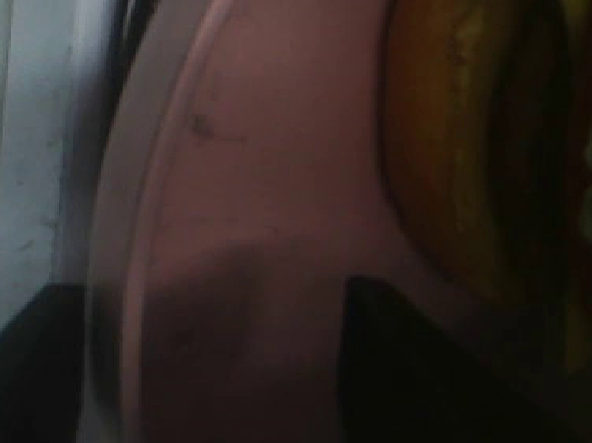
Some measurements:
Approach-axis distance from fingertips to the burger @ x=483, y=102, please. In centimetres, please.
6.3cm
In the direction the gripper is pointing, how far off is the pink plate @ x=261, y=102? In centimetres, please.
5.1cm
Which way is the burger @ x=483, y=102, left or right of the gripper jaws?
Right
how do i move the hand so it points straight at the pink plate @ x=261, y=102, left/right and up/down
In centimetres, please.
1.1cm to the right / 2.1cm up
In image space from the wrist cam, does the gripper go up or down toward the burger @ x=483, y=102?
Up
